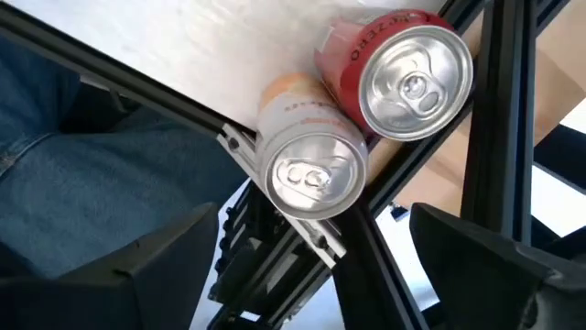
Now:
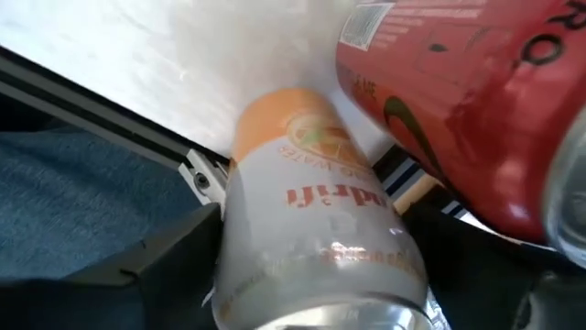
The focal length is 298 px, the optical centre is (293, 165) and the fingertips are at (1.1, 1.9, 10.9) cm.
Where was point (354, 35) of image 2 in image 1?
[319, 45]
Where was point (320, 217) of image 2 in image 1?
[300, 115]
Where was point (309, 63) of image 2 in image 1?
[302, 59]
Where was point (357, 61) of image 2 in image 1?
[320, 58]
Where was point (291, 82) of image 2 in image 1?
[290, 71]
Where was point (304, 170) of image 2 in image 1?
[295, 99]
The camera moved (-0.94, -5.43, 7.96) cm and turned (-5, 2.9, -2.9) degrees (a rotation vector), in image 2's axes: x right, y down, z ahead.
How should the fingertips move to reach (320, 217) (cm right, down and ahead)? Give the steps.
In image 1: (300, 115)
Lens distortion: small
With the camera's turn undone = (300, 115) rotated by (5, -2.9, 2.9) degrees = (288, 88)
Shift in y = 88 - 217 = -129 px
Pixels from centre = 88 - 165 = -77 px
Depth = (focal length · move down - pixels from centre · move ahead) / shift = (298 · (-5.43) - (-77) · 7.96) / (-129) = (-1618.14 - (-612.92)) / (-129) = -1005.22 / (-129) = 7.8 cm
Right of the camera = (x - centre x) · depth / focal length = (320 - 293) · 7.8 / 298 = 0.7 cm
Down from the camera = (y - centre y) · depth / focal length = (217 - 165) · 7.8 / 298 = 1.4 cm
Offset = (right, down, depth) - fingertips = (0.7, 1.4, 7.8) - (1.1, 1.9, 10.9) = (-0.4, -0.5, -3.1) cm
Between the fingers? maybe
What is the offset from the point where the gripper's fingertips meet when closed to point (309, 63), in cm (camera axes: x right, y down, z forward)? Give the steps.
In image 1: (302, 59)
Lens distortion: small
With the camera's turn undone = (302, 59) rotated by (5, -2.9, 2.9) degrees = (293, 29)
Shift in y = 29 - 63 = -34 px
Pixels from centre = 29 - 165 = -136 px
Depth = (focal length · move down - pixels from centre · move ahead) / shift = (298 · (-5.43) - (-136) · 7.96) / (-34) = (-1618.14 - (-1082.56)) / (-34) = -535.58 / (-34) = 15.8 cm
Right of the camera = (x - centre x) · depth / focal length = (309 - 293) · 15.8 / 298 = 0.8 cm
Down from the camera = (y - centre y) · depth / focal length = (63 - 165) · 15.8 / 298 = -5.4 cm
Offset = (right, down, depth) - fingertips = (0.8, -5.4, 15.8) - (1.1, 1.9, 10.9) = (-0.3, -7.3, 4.9) cm
Between the fingers? no
